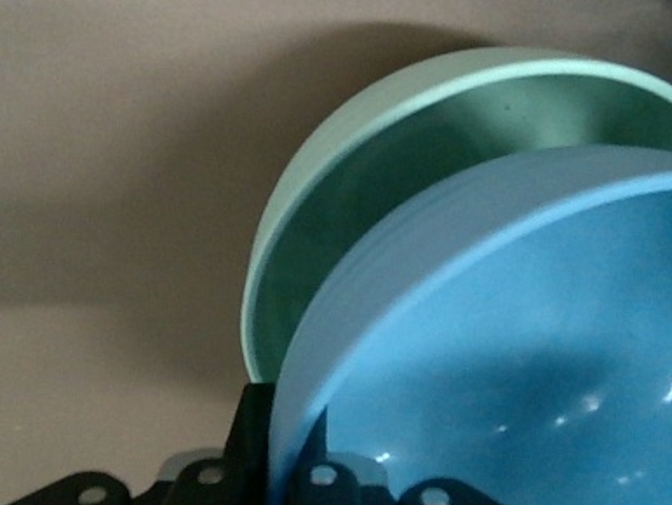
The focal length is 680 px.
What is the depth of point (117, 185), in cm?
19.4
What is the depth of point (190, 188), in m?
0.199
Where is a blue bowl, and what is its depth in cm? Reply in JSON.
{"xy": [599, 378], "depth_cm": 18.5}
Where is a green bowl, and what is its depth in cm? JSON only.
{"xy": [364, 187], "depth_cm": 19.3}
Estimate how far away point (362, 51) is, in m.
0.186
